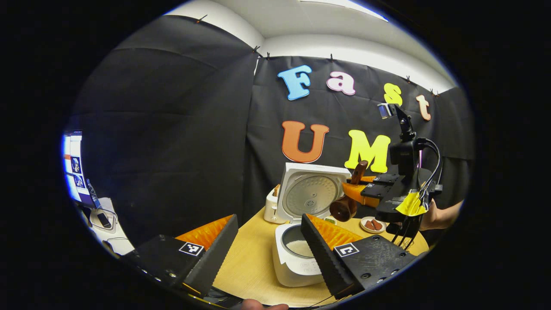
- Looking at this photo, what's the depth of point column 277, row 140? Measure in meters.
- Close to 0.892 meters.
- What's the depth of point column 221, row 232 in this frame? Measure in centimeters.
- Estimated at 9.6 centimeters.
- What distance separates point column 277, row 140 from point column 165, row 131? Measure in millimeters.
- I'd say 664 millimeters.
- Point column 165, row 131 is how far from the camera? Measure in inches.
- 18.2 inches or so.
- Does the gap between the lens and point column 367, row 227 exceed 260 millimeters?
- Yep
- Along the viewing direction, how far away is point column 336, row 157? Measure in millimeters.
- About 815 millimeters from the camera.
